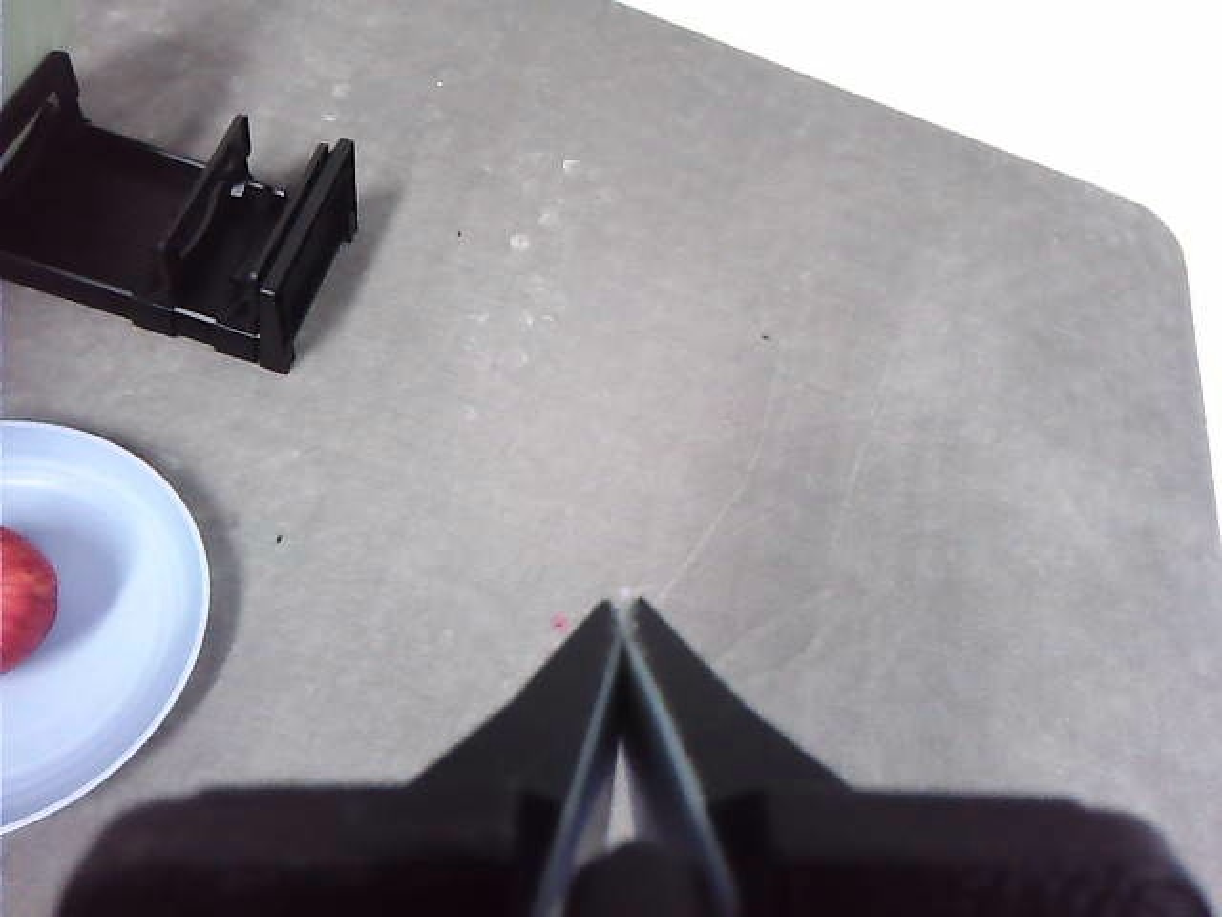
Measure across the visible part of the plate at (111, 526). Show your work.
Physical span ≈ 16.7 cm
Opposite edges: (105, 440), (105, 780)
Span in the image = 780 − 440 = 340 px
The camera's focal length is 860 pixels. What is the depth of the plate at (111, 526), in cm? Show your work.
Distance from the camera = focal length × physical span / span in the image = 860 × 16.7 / 340 = 42.2 cm
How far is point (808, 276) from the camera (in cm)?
65.0
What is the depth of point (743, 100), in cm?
71.8
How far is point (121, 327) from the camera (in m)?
0.493
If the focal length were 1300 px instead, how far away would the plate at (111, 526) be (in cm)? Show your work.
Distance from the camera = focal length × physical span / span in the image = 1300 × 16.7 / 340 = 63.9 cm
